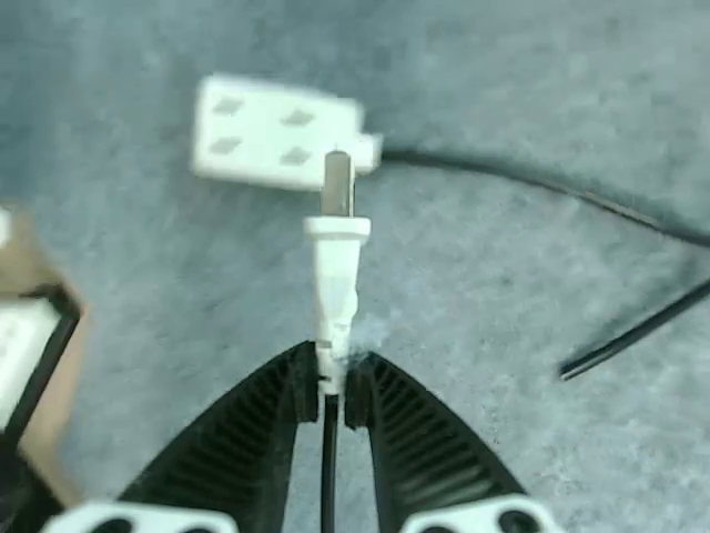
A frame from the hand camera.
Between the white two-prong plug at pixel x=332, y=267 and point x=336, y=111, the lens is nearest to the white two-prong plug at pixel x=332, y=267.
